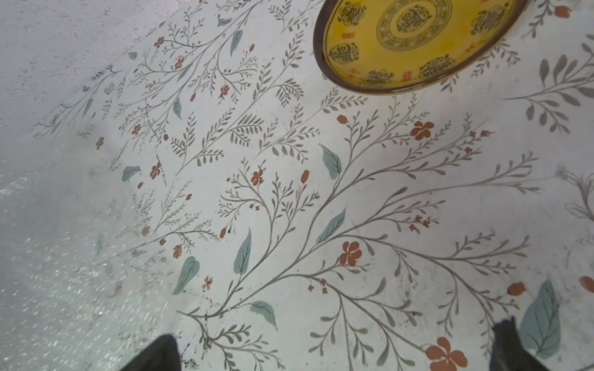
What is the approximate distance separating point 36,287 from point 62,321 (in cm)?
8.3

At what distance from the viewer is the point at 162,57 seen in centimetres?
43.7

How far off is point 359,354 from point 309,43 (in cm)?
24.4

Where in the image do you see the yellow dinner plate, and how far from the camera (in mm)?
(421, 3), 202 mm

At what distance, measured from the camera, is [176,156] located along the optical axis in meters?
0.349

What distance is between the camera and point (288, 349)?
0.696 feet

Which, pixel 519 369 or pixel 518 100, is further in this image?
pixel 518 100

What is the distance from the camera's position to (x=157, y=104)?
40.5cm

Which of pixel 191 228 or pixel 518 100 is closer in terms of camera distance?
pixel 518 100

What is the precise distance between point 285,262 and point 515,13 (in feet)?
0.683

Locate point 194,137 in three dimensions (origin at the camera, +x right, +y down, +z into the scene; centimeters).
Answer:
(-10.3, -4.7, 34.4)

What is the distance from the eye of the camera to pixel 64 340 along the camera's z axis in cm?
34.9

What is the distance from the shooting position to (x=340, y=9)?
0.222 m

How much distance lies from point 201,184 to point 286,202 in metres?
0.103

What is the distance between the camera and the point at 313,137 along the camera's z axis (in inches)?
10.07

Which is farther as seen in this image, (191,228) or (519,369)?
(191,228)

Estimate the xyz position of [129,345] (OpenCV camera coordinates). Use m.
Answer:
(-0.141, 0.128, 0.297)

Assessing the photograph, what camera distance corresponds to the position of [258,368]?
22.0 centimetres
